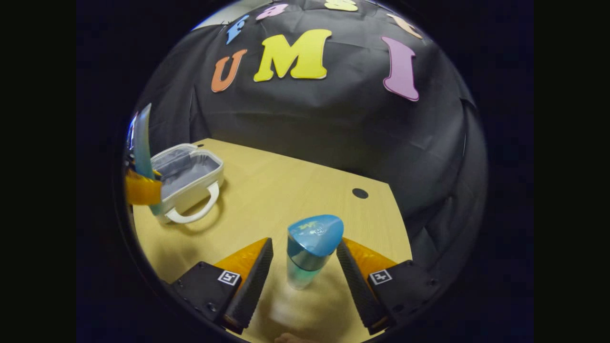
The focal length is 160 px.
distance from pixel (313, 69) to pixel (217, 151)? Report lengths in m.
Around 0.580 metres.
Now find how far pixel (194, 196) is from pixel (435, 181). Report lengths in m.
Around 0.919 metres.
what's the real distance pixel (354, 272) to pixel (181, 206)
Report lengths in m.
Around 0.345 metres.
